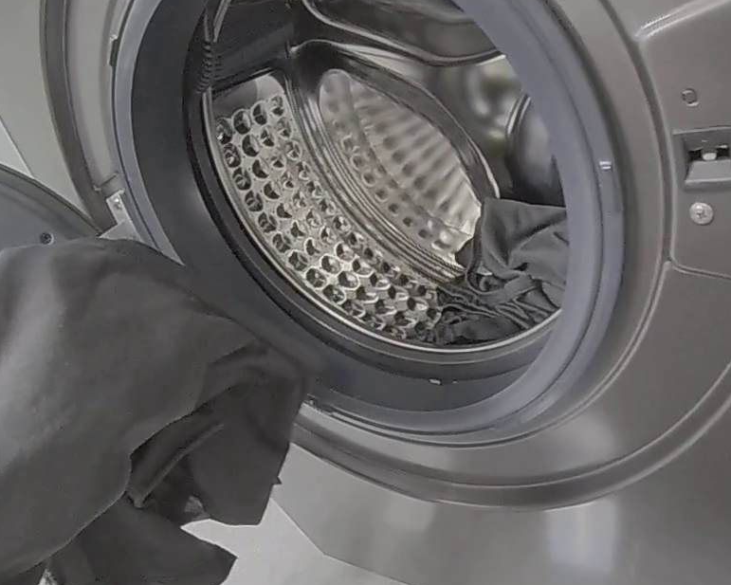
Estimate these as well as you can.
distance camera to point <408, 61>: 48.8 cm
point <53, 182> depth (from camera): 39.9 cm
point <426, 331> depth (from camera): 43.2 cm
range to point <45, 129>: 36.0 cm
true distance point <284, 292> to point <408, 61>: 26.2 cm
